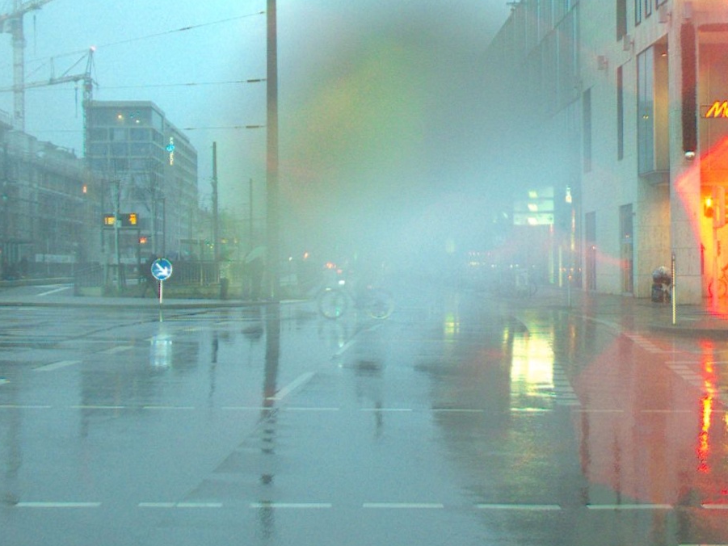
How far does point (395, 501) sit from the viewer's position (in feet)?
26.8

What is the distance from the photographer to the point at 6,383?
596 inches

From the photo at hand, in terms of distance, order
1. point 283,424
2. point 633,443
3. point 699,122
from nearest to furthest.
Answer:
point 283,424, point 699,122, point 633,443

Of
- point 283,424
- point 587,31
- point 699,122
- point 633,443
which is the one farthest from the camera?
point 587,31

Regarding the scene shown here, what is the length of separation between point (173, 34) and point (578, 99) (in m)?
18.7

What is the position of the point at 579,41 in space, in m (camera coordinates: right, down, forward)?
(10.66, -10.92, 64.03)

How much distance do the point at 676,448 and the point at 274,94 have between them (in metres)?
18.3

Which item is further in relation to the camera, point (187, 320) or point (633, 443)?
point (633, 443)

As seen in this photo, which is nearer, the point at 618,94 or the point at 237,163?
the point at 237,163

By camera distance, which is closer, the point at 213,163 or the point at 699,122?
the point at 213,163

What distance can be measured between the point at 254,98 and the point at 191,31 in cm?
749

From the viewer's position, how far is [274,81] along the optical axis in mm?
45756

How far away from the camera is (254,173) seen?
130 ft

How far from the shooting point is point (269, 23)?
4579 cm

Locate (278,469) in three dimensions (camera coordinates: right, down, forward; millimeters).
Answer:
(-597, 1314, 9222)

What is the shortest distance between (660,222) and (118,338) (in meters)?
22.3

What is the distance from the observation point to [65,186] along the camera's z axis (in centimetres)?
3900

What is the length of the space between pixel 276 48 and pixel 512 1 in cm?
1408

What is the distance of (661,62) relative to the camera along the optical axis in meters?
48.2

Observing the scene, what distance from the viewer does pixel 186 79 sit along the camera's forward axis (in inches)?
1551

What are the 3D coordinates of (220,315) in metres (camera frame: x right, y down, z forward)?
(-4.34, 1.22, 39.76)

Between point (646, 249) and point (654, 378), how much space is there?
4839 mm

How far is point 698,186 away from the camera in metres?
44.7
